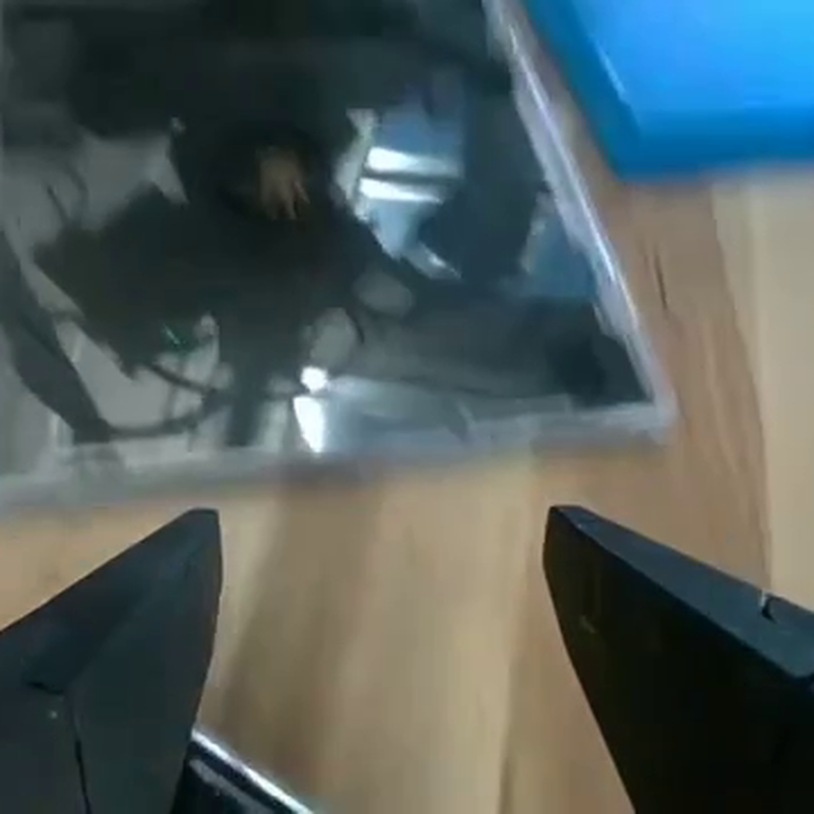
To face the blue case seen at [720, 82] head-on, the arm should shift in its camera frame up.
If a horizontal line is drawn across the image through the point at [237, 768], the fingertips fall above it.
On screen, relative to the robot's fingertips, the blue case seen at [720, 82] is higher.
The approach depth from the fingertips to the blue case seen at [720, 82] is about 11.1 cm.
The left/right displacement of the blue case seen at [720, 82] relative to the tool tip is 9.2 cm to the right.
